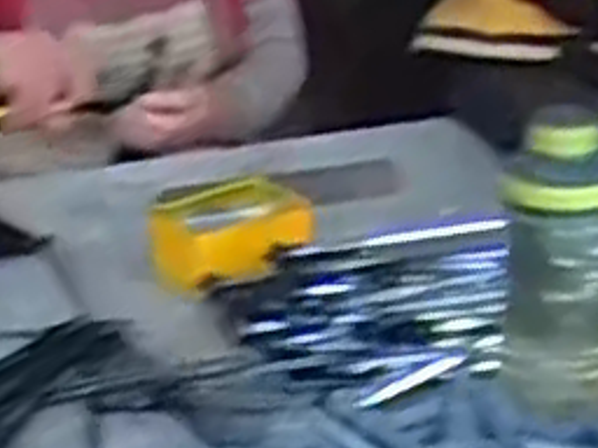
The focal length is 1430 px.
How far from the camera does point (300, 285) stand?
954mm

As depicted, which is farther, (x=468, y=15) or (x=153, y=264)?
(x=468, y=15)

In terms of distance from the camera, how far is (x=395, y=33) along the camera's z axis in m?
2.376

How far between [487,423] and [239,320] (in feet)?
0.663

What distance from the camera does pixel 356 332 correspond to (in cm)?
92.0

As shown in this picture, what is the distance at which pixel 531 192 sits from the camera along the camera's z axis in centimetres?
80.8

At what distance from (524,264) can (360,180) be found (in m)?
0.434

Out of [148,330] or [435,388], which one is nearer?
[435,388]

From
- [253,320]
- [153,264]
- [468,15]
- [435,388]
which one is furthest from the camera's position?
[468,15]

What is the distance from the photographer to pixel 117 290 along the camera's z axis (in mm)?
1027

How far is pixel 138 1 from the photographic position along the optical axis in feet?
5.002

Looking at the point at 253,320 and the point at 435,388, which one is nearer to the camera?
the point at 435,388

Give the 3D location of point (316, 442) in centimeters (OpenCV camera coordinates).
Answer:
(1.0, 12.1, 79.1)

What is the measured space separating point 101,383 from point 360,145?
654 millimetres

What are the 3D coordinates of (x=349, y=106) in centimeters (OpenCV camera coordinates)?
(8.6, -20.3, 249.8)

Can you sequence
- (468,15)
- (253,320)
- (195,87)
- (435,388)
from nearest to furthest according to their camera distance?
(435,388) → (253,320) → (195,87) → (468,15)

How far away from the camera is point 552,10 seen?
87.63 inches

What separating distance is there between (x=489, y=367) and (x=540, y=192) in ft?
0.439

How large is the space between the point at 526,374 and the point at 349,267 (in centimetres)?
18.0

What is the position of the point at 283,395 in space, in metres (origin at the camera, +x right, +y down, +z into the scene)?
(-0.009, 0.106, 0.880)

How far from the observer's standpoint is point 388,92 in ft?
7.948

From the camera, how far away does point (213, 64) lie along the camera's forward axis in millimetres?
1455

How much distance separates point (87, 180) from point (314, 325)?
39.1 cm
